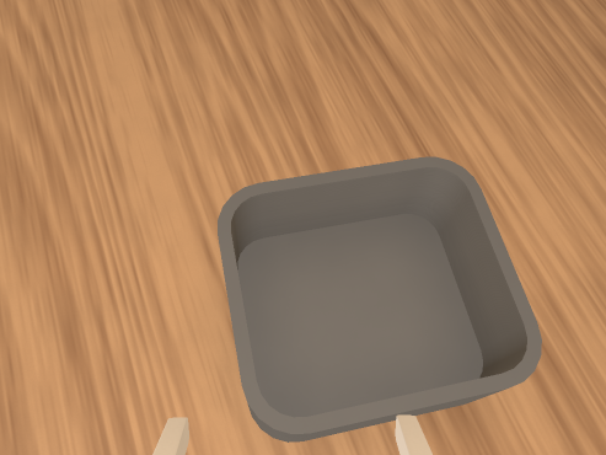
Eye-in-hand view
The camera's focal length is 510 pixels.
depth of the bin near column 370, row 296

32 centimetres

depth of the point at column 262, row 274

32 centimetres

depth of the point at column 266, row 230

33 centimetres

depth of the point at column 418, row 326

31 centimetres

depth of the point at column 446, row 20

44 centimetres

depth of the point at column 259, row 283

32 centimetres

